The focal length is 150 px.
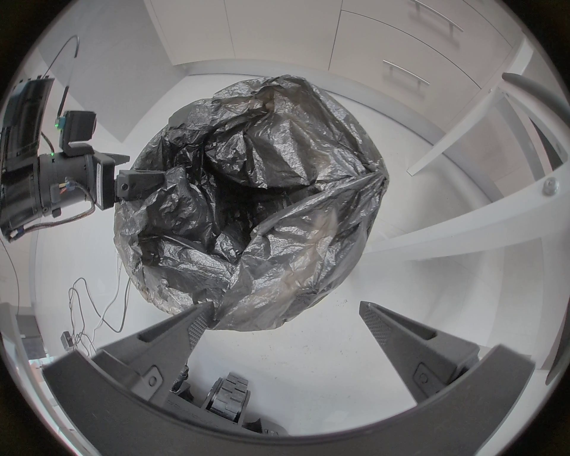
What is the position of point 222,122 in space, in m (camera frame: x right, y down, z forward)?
(-0.065, -0.110, 0.133)

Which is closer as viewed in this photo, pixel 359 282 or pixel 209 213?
pixel 209 213

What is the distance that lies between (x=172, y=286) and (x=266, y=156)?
154mm

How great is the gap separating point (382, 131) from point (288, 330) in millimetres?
700

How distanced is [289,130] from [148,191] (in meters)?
0.170

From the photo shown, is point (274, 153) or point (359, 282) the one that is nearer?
point (274, 153)

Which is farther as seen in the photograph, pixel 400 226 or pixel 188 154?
pixel 400 226

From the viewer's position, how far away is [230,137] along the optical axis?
14.8 cm

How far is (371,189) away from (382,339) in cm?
9.6

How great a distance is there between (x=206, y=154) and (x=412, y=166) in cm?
56.5

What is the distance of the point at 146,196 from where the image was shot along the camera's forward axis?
0.447ft

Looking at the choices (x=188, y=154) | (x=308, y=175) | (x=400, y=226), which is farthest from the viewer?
(x=400, y=226)

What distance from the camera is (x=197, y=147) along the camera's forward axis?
158 millimetres

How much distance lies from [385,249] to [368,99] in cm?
60.1

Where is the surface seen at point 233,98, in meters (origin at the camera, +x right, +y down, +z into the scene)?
(-0.051, -0.131, 0.122)

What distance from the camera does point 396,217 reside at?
1.232 ft

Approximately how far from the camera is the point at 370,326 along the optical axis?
79mm

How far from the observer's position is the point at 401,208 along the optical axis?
1.252ft

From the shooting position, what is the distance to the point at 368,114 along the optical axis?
0.460 meters

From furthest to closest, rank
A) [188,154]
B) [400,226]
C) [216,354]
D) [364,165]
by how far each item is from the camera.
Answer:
[400,226]
[216,354]
[188,154]
[364,165]

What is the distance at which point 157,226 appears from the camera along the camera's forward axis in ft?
0.460

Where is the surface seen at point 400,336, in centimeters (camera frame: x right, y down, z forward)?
(5.3, 4.9, 5.0)

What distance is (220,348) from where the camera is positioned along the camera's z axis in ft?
0.997
